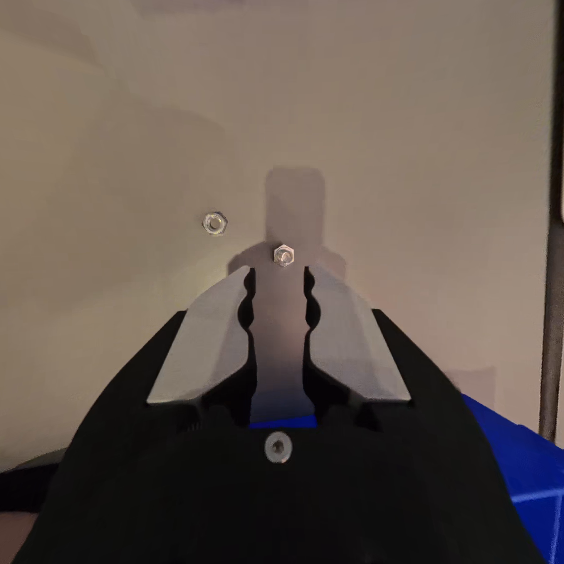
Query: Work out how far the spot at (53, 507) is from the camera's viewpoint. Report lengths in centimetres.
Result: 4.5 cm, roughly.
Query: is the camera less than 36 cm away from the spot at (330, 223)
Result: yes
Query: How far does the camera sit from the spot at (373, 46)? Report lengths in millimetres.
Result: 187 mm.
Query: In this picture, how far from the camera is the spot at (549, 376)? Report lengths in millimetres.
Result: Roughly 249 mm from the viewpoint.
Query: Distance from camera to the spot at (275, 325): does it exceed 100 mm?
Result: yes
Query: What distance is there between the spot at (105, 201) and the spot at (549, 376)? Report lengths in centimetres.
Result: Looks like 45.5 cm.
